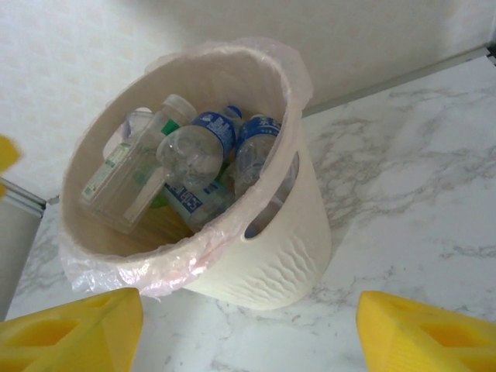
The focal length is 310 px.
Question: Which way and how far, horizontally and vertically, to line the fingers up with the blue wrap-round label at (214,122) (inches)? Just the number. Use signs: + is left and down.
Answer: [1.6, 0.0]

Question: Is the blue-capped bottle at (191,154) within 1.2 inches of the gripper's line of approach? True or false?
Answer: false

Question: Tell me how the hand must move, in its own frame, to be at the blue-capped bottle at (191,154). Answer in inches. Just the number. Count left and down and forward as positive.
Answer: [2.2, 0.8, 8.3]

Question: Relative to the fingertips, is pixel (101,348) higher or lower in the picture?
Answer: lower

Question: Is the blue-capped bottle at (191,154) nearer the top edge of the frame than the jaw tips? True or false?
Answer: true

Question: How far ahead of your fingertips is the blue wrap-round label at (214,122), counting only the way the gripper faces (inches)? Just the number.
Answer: 10.1

